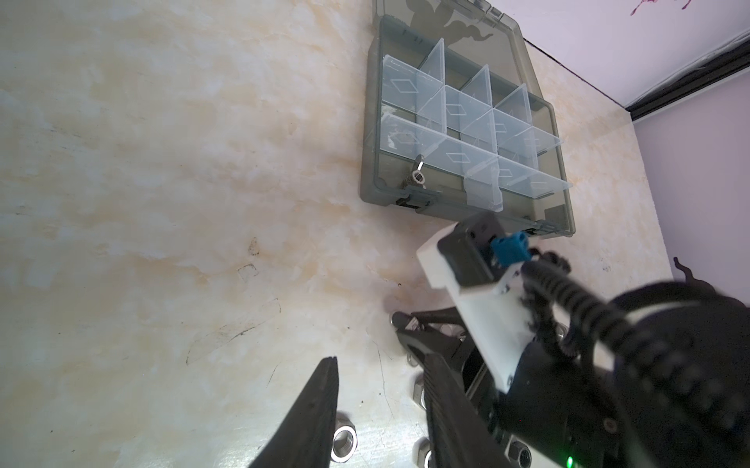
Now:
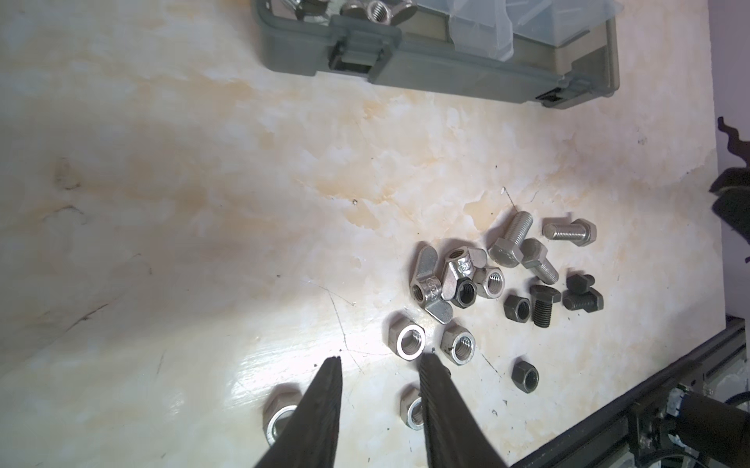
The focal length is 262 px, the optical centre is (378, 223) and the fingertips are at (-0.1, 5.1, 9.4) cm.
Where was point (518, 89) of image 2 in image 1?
[507, 226]
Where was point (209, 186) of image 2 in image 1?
[320, 263]
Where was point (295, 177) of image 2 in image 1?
[367, 264]
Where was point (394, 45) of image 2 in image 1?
[436, 200]
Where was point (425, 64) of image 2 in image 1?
[451, 209]
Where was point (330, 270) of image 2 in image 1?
[380, 330]
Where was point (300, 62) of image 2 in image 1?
[381, 200]
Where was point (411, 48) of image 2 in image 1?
[444, 202]
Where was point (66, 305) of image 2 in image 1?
[235, 323]
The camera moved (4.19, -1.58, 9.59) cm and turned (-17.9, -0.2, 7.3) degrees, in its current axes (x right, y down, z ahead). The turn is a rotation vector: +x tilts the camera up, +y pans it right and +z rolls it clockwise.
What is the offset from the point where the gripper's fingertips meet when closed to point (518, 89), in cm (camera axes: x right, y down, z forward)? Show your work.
Same point in image 1: (507, 226)
Lens distortion: small, but non-square pixels can throw off triangulation
Depth ≈ 21.4 cm
Right of the camera ≈ 11.4 cm
Down from the camera ≈ -10.2 cm
Offset = (right, down, depth) - fingertips = (11.4, -10.2, 21.4) - (-0.1, 5.1, 9.4) = (11.5, -15.3, 12.0) cm
Is that point where the fingertips would close? no
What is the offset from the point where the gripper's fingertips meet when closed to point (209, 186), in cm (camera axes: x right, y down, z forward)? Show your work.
Same point in image 1: (320, 263)
Lens distortion: small
Corrected for the turn = (320, 263) rotated by (17.9, 0.2, -7.3) degrees = (321, 188)
Parallax in x = 321 - 209 = 112 px
Pixels from centre = 321 - 378 = -57 px
Depth = (focal length × move right - pixels from centre × move ahead) / parallax = (262 × 4.19 - (-57) × 9.59) / 112 = (1097.78 - (-546.63)) / 112 = 1644.41 / 112 = 14.7 cm
Right of the camera ≈ -9.5 cm
Down from the camera ≈ -1.9 cm
Offset = (right, down, depth) - fingertips = (-9.5, -1.9, 14.7) - (-0.1, 5.1, 9.4) = (-9.4, -7.0, 5.3) cm
Is that point where the fingertips would close? no
